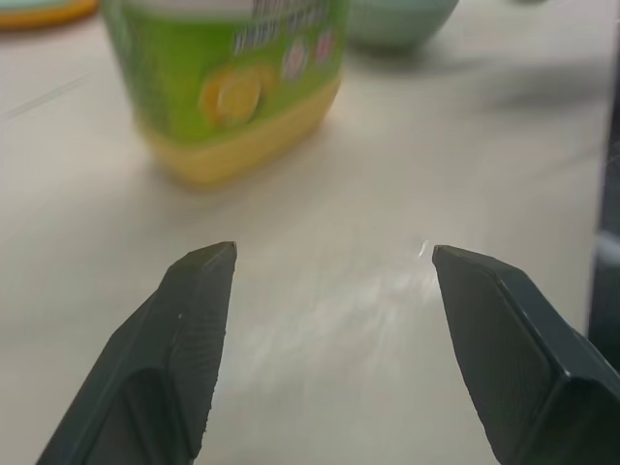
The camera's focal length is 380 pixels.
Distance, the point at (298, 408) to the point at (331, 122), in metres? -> 0.198 m
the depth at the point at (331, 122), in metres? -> 0.280 m
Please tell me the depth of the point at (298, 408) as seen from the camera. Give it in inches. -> 6.3 in
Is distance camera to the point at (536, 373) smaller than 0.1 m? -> yes
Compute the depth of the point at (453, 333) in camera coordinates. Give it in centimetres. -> 9.0 cm
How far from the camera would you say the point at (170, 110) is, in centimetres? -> 17.2 cm
